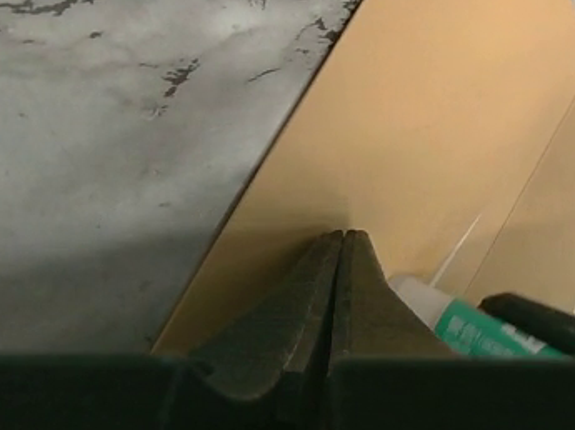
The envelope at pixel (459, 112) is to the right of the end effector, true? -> yes
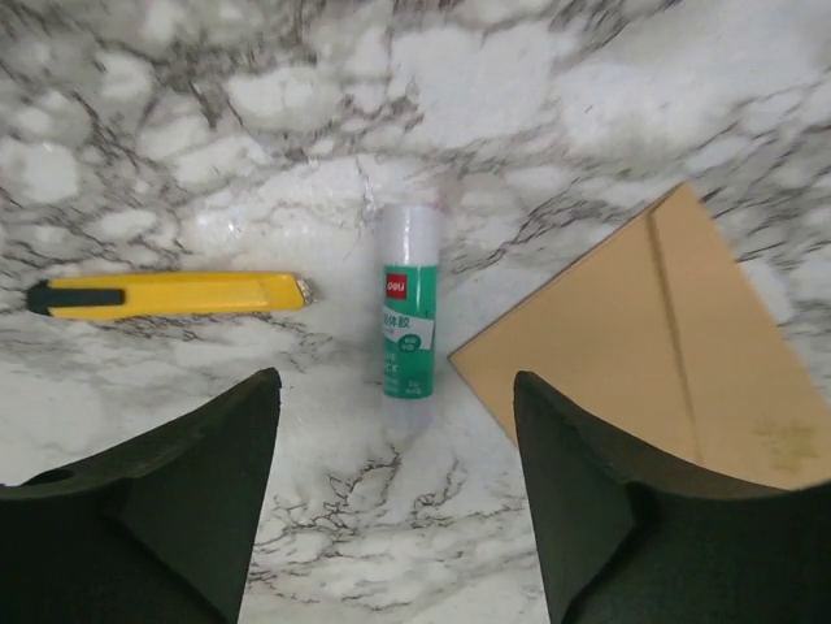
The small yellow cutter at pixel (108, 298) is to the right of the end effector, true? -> no
